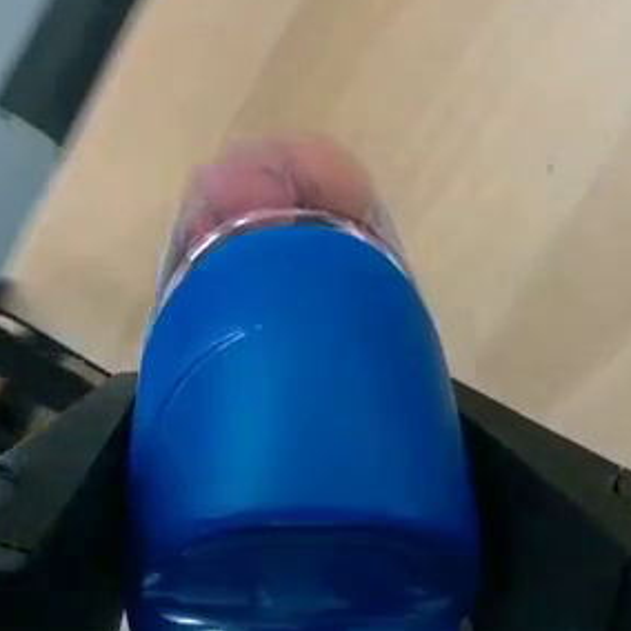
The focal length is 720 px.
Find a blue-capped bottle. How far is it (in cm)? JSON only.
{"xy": [303, 501], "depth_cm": 6.9}
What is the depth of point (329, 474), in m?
0.070
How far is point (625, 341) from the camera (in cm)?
17.6
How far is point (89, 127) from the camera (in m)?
0.190
